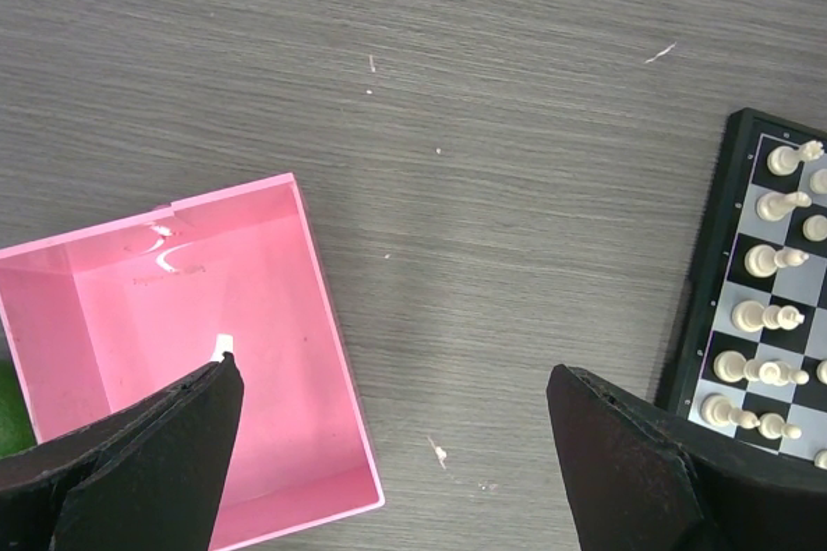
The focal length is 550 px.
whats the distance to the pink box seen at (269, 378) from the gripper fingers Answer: around 199 mm
